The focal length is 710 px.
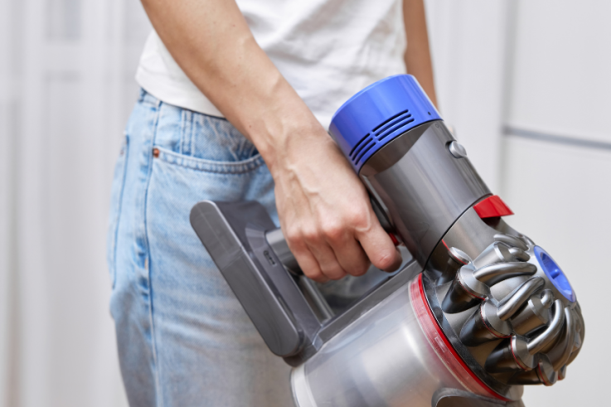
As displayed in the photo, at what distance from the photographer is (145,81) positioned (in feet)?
2.20

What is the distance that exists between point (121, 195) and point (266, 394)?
0.23m

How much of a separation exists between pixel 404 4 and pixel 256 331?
1.42 ft

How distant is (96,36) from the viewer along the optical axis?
1.44 metres

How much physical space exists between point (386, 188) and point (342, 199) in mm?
34

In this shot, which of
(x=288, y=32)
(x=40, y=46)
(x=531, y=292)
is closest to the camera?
(x=531, y=292)

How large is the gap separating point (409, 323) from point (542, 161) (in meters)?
1.08

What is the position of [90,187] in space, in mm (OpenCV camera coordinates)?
(-443, -32, 1497)

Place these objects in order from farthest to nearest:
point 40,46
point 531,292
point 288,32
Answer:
point 40,46 → point 288,32 → point 531,292

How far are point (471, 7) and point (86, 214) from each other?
37.9 inches

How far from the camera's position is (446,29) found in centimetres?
163

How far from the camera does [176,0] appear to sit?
578mm

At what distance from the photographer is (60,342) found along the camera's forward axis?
5.06 ft

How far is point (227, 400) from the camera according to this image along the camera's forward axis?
2.11 ft

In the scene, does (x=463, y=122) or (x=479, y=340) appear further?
(x=463, y=122)

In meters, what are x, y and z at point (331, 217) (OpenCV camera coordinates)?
(0.02, 0.01, 0.53)

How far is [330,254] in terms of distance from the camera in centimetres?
55

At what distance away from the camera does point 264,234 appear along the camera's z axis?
0.61 m

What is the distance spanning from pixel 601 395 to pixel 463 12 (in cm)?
89

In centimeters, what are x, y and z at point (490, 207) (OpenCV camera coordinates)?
(14, 0, 53)

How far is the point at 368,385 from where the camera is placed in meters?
0.52

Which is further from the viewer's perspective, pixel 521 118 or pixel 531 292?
pixel 521 118
